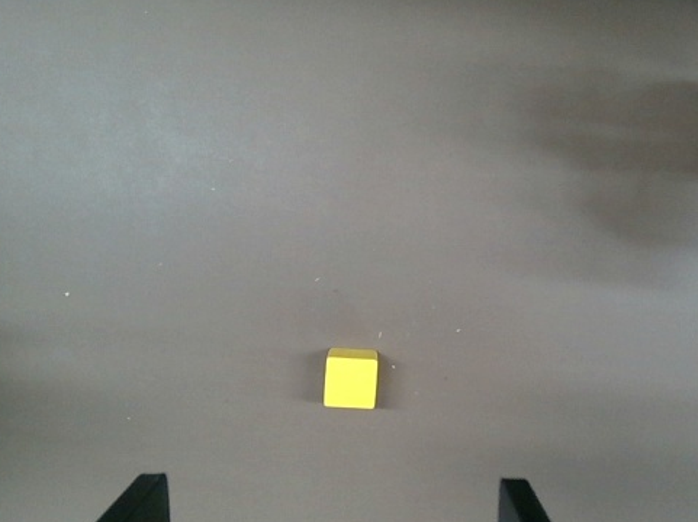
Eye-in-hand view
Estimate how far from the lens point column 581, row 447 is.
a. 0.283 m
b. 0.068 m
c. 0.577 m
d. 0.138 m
c
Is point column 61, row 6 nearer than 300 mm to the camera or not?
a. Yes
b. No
b
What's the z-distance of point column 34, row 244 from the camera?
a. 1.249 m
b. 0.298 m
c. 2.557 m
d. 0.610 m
d
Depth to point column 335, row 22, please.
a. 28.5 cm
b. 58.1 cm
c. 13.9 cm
b
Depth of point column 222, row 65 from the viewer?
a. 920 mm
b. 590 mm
b
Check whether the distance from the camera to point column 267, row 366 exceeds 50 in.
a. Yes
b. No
b
